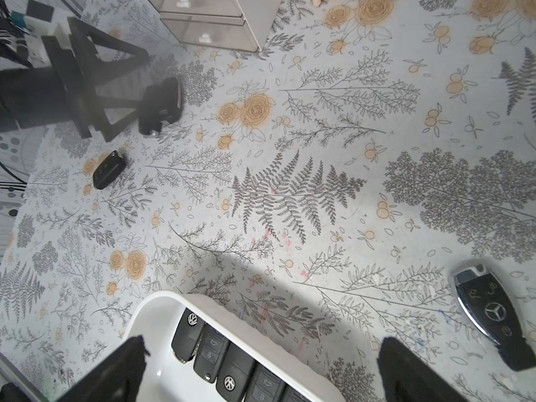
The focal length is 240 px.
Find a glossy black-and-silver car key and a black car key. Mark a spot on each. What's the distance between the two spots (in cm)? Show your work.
Glossy black-and-silver car key: at (239, 363), depth ~ 25.5 cm
Black car key: at (266, 388), depth ~ 24.1 cm
Difference in the image plane ~ 3.2 cm
Depth difference = 25.5 - 24.1 = 1.4 cm
Distance = sqrt(difference in the image plane**2 + depth difference**2) = sqrt(3.2**2 + 1.4**2) = 3.5 cm
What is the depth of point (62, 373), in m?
0.38
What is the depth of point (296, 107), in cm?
29.7
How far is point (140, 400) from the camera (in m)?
0.28
